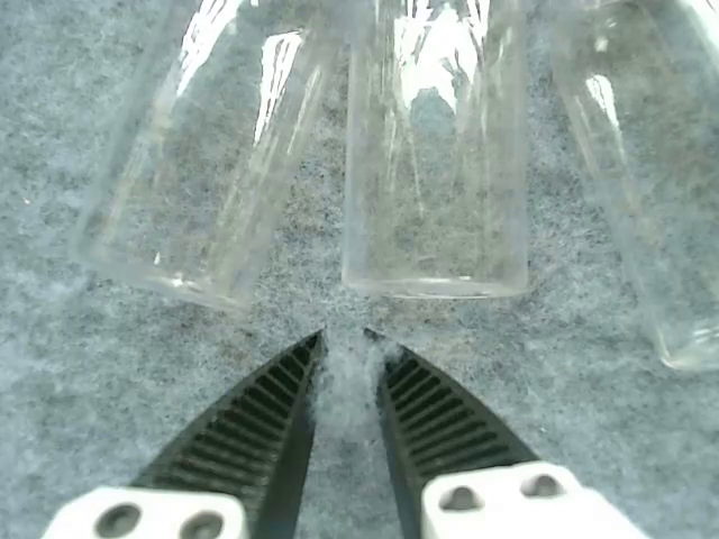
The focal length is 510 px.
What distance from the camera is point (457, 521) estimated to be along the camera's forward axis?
71mm

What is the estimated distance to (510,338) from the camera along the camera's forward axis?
132 mm

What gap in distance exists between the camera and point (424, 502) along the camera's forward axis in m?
0.074

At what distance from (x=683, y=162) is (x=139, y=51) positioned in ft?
0.496

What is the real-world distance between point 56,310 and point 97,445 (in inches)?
1.48

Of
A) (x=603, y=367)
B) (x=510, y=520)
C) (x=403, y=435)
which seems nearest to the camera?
(x=510, y=520)

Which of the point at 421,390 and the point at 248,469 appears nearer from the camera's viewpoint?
the point at 248,469

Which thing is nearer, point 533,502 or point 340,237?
point 533,502

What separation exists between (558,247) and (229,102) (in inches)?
3.83

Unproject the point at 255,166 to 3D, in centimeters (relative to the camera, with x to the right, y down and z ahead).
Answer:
(-2.9, -2.7, 13.9)

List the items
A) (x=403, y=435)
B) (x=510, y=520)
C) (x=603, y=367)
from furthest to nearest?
(x=603, y=367), (x=403, y=435), (x=510, y=520)

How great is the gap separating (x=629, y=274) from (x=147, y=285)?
128 millimetres

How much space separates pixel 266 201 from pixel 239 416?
6.2 centimetres

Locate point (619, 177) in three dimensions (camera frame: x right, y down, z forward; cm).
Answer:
(6.9, -2.4, 13.5)

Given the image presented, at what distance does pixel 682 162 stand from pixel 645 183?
0.037 feet

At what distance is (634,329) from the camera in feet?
0.431

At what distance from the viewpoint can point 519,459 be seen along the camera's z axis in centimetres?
8.6

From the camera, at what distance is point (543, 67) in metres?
0.138

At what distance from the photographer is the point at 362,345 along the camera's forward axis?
0.133 meters

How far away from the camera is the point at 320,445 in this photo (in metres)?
0.131

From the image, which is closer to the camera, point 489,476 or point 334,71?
point 489,476

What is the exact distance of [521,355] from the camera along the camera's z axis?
132mm

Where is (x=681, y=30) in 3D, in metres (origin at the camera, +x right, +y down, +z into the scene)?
(0.087, -0.064, 0.137)
